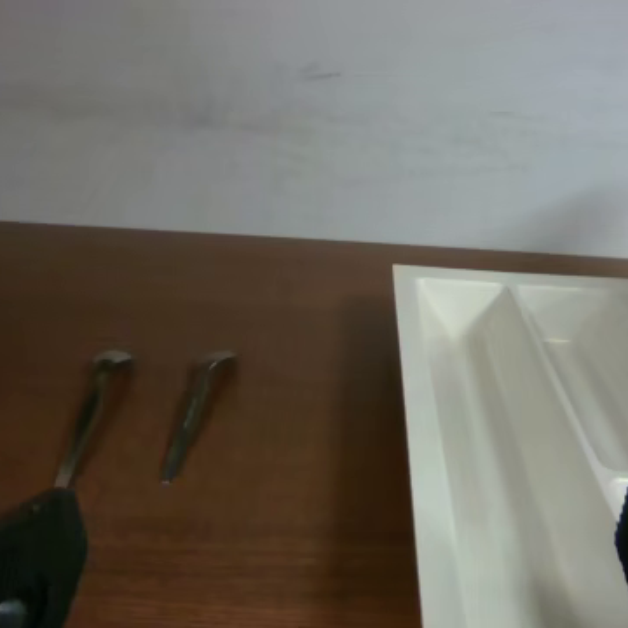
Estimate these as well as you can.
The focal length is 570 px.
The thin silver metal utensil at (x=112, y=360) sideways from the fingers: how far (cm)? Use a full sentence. The side-to-side move that centers the gripper on the thin silver metal utensil at (x=112, y=360) is 17.6 cm left.
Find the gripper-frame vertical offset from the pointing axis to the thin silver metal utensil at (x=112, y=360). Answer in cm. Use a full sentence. For the arm to point straight at the thin silver metal utensil at (x=112, y=360), its up/down shift in the end effector's frame is 13.6 cm down.
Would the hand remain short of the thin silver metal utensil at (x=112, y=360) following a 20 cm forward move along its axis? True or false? true
